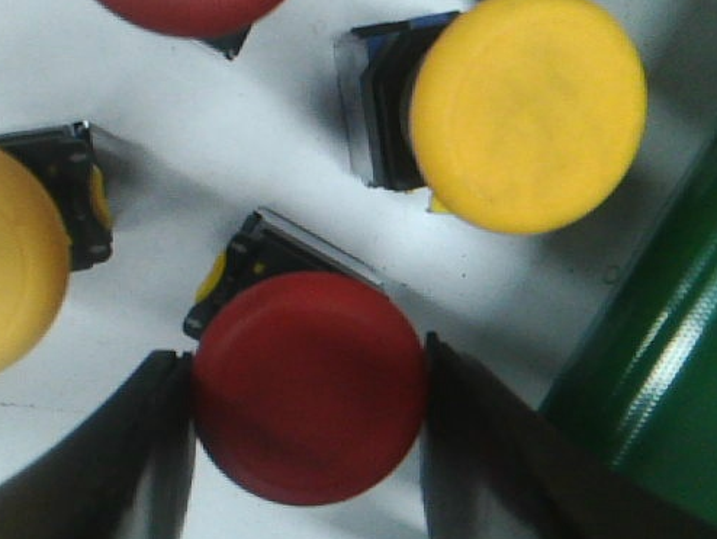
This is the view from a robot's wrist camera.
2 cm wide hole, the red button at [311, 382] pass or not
No
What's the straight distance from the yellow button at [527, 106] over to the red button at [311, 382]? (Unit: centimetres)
5.5 cm
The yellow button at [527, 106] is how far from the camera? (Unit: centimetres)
11.0 cm
